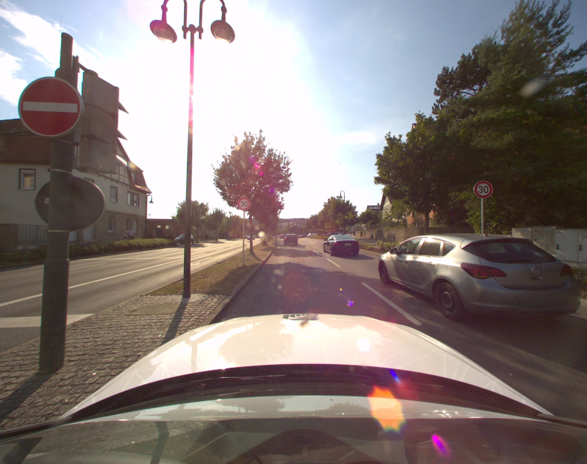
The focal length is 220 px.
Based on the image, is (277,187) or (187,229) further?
(277,187)

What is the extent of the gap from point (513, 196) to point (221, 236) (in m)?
69.0

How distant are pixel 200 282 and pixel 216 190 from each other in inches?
313

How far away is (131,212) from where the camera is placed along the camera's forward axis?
24.8 meters

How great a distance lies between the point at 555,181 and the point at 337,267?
353 inches

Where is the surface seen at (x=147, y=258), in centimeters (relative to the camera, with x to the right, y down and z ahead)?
(-969, 180, 1423)

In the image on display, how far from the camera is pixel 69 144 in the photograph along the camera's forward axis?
7.71 feet

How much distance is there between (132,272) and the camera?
8.99m

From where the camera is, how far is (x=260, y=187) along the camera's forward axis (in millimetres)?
15001

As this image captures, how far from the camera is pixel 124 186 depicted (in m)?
23.6

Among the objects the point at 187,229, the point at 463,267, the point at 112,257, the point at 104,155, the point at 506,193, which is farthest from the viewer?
the point at 112,257

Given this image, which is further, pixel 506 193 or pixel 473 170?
pixel 506 193

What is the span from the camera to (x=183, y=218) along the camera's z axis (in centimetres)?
450

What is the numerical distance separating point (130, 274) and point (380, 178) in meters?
12.6

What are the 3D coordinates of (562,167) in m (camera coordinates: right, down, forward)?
(9.93, -2.36, 8.24)

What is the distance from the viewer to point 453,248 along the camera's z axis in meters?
3.88

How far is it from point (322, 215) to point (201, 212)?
2366 centimetres

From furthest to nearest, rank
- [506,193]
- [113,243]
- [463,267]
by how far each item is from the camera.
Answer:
1. [113,243]
2. [506,193]
3. [463,267]

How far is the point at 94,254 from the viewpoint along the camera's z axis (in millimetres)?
15617

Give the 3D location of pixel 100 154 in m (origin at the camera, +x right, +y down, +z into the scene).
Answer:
(-2.38, -0.91, 2.66)

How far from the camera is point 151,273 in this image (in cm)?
858

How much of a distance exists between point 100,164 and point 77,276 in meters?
8.63

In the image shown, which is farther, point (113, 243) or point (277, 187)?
point (113, 243)
